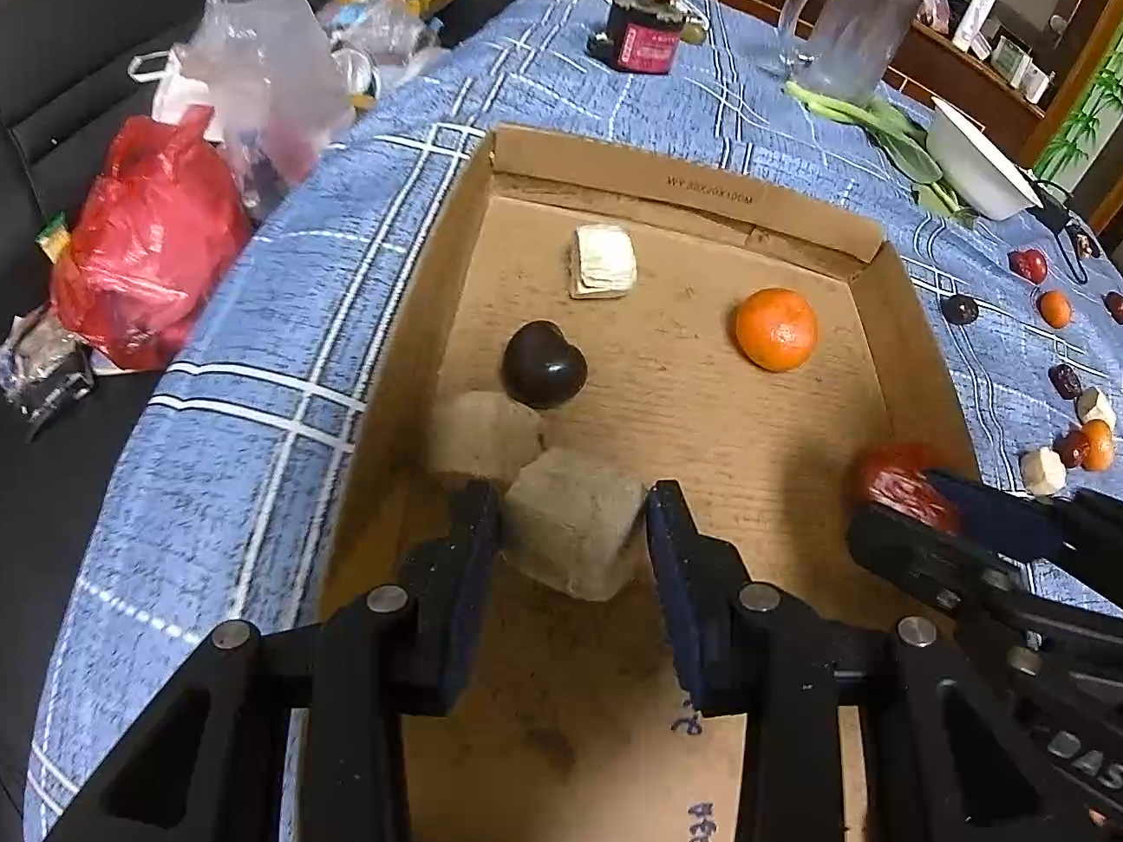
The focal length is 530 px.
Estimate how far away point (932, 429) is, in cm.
18.6
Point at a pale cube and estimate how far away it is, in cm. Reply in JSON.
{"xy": [574, 534], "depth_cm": 11.2}
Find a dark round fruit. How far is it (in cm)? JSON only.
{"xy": [544, 365], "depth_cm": 16.3}
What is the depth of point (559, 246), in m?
0.225
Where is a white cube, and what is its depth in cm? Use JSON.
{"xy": [604, 261], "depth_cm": 19.0}
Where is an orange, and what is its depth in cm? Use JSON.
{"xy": [776, 330], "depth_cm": 19.1}
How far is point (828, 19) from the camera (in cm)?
36.2
